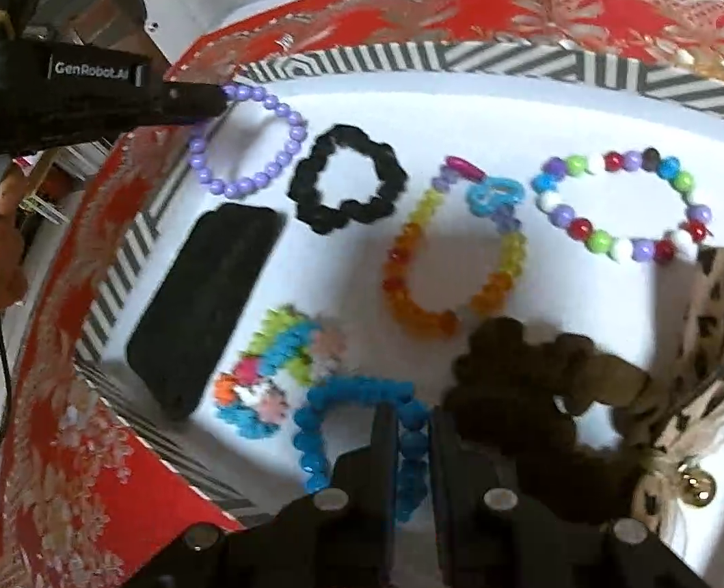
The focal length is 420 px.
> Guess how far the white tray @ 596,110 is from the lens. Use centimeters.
around 17.0 centimeters
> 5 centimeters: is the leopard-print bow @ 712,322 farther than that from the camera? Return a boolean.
true
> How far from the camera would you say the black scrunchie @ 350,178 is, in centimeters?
around 21.4 centimeters
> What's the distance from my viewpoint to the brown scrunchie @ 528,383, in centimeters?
around 12.2 centimeters
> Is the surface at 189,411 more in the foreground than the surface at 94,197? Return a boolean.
true
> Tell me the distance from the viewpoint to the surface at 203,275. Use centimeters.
around 19.5 centimeters
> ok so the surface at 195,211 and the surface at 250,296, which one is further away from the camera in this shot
the surface at 195,211
